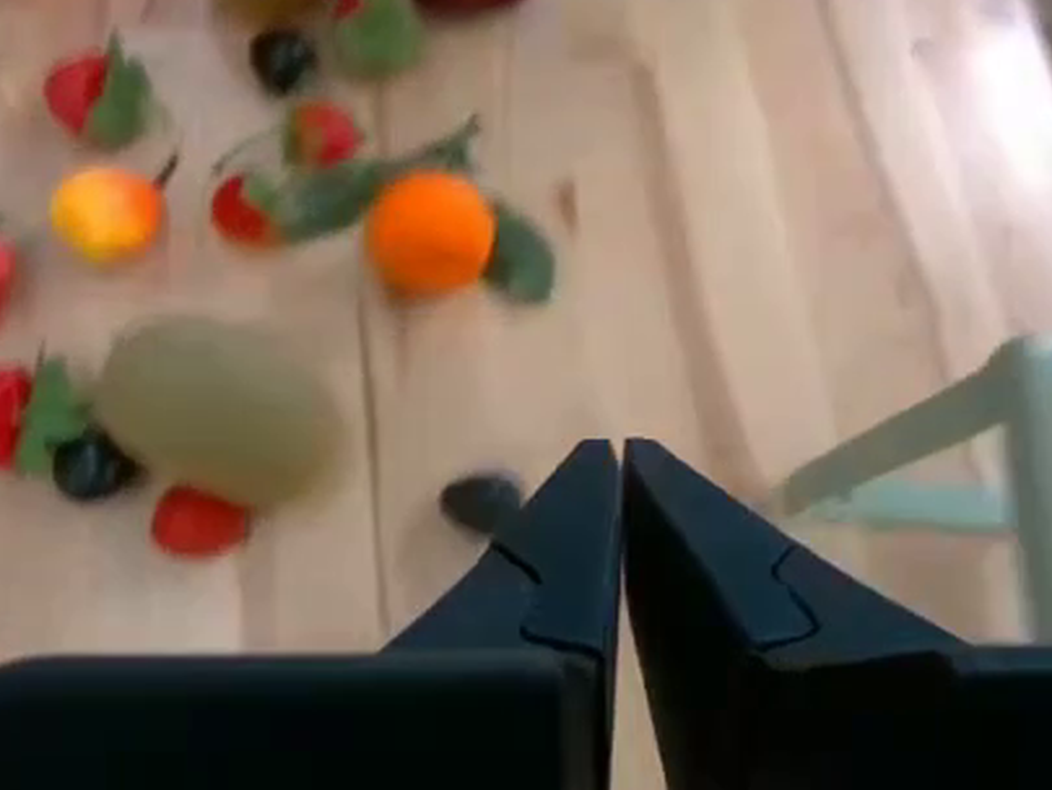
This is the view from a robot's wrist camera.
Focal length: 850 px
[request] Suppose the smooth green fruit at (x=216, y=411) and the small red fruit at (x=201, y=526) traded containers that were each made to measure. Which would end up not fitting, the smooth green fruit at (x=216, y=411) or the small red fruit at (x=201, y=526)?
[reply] The smooth green fruit
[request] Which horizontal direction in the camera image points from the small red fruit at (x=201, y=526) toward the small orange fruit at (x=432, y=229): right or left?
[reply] Right
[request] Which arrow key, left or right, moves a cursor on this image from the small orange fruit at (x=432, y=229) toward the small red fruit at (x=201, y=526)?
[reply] Left
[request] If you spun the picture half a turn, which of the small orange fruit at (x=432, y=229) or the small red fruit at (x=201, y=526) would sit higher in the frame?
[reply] The small red fruit
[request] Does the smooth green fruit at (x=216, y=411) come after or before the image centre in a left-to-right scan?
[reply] Before
